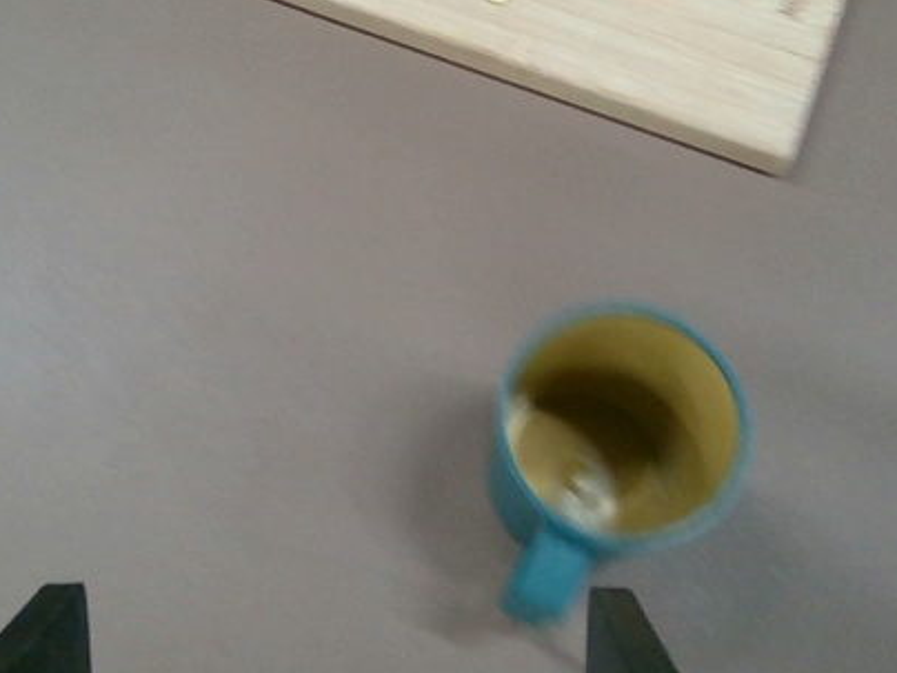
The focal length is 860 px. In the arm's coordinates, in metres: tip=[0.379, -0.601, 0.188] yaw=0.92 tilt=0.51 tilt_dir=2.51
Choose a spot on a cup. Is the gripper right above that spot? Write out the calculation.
Cup: at (622, 418)
Spot straight below the gripper: (375, 666)
Gap right in the picture: about 0.107 m
Gap up in the picture: about 0.095 m
Picture right, in the arm's axes = (cos(yaw), sin(yaw)) = (cos(0.92), sin(0.92)) = (0.606, 0.796)
Picture up, in the arm's axes = (-sin(yaw), cos(yaw)) = (-0.796, 0.606)
Move = gap right * picture right + gap up * picture up = 0.107 * (0.606, 0.796) + 0.095 * (-0.796, 0.606) = (-0.011, 0.143) m
Target = tip + move = (0.379, -0.601) + (-0.011, 0.143) = (0.368, -0.458) m
Distance to move = sqrt((-0.011)^2 + 0.143^2) = 0.143 m
Lined up (within 0.02 m)? 0.143 >= 0.02, so no
